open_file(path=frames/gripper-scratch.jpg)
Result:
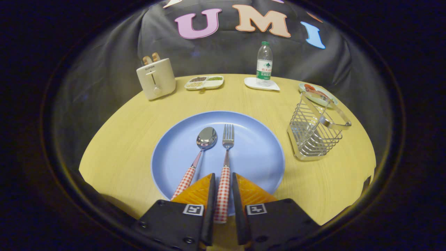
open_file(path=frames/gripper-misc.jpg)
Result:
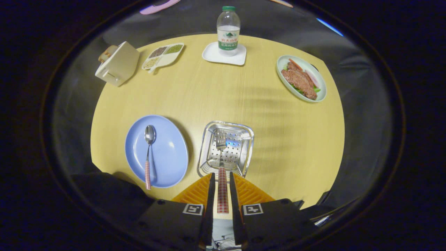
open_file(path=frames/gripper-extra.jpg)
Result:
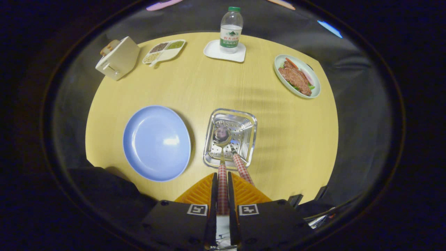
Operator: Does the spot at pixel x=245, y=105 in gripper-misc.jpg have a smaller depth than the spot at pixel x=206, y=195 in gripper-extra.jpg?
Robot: Nope
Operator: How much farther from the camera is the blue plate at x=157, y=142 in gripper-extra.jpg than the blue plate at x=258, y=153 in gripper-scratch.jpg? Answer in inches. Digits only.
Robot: 2.7
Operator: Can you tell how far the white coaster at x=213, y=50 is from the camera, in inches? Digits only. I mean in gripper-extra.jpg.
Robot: 11.7
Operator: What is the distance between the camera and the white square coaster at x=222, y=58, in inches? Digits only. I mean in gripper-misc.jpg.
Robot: 11.4
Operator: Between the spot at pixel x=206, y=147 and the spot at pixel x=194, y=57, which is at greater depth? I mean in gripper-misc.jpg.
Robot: spot at pixel x=194, y=57
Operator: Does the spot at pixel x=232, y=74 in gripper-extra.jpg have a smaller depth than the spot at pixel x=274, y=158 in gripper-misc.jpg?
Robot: Nope
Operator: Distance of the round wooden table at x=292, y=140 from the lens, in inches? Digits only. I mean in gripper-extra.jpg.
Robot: 10.7
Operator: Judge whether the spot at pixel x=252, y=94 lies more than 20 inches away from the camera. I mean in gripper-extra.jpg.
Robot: Nope
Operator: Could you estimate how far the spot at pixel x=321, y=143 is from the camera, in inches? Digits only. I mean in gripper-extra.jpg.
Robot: 10.8
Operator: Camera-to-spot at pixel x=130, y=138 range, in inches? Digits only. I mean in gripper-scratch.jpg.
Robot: 9.3
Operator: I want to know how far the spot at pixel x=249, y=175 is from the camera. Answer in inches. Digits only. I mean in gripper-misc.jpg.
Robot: 9.9
